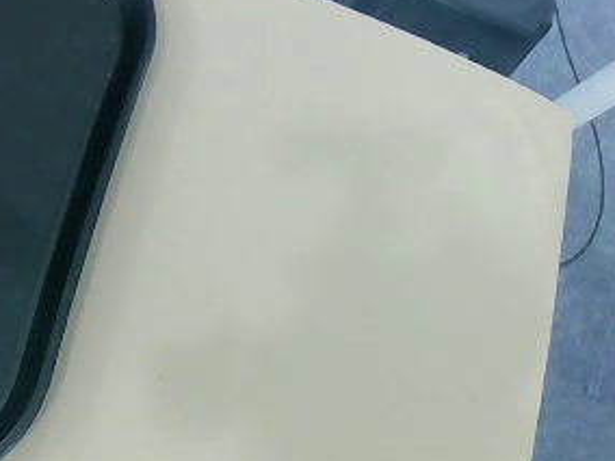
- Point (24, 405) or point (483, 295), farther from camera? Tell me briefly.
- Point (483, 295) is more distant.
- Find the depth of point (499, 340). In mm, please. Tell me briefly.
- Depth: 387 millimeters.
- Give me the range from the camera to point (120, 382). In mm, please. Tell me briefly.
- The camera is 321 millimeters from point (120, 382).
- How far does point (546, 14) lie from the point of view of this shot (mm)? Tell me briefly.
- It's 1102 millimeters away.
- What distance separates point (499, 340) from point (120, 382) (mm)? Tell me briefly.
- About 189 millimeters.
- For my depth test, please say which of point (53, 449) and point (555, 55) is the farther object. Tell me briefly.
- Point (555, 55) is deeper.
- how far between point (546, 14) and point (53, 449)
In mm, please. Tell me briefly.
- I get 1010 millimeters.
